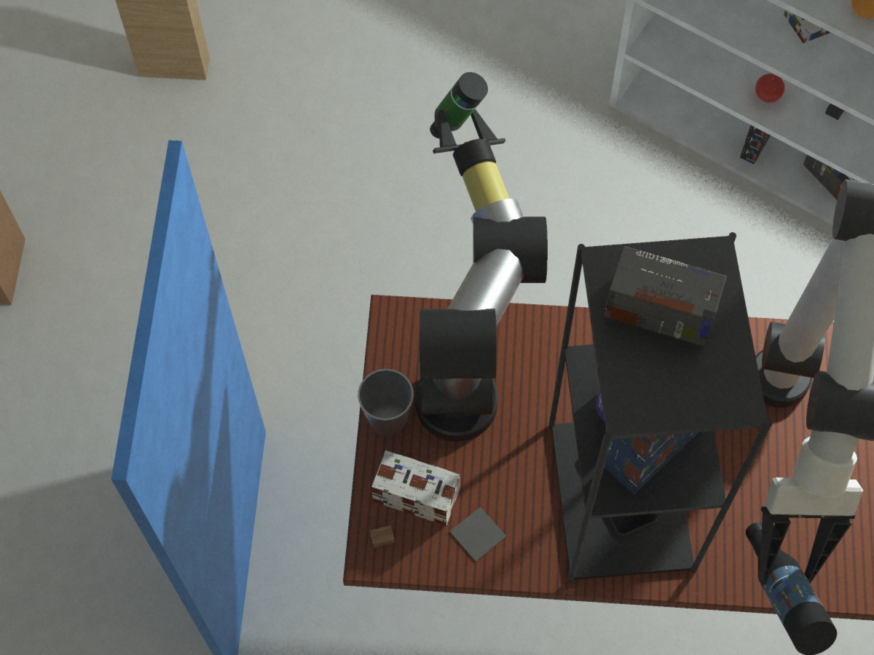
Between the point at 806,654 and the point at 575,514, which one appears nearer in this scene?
the point at 806,654

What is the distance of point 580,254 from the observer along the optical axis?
2000 mm

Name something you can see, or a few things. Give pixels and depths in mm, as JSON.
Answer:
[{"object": "tile", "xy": [478, 534], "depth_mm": 2480}, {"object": "box", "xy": [664, 295], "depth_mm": 1876}]

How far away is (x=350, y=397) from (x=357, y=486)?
2.815 ft

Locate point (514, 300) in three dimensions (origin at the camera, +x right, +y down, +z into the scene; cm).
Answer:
(17.5, -6.0, 346.6)

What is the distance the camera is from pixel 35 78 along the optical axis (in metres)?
3.731

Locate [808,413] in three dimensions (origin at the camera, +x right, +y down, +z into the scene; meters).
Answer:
(0.490, 0.114, 2.034)

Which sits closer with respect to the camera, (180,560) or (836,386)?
(836,386)

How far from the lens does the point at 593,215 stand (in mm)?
3559

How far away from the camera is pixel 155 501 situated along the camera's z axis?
2.242 meters

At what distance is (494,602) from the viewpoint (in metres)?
3.169

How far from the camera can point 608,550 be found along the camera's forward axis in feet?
8.063

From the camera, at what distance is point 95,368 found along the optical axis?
11.156ft

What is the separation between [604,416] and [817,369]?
68.4 cm

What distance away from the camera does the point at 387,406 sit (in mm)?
2575

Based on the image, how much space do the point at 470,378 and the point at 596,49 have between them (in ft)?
5.444

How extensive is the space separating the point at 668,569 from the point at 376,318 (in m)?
0.652

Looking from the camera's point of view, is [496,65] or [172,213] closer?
[172,213]
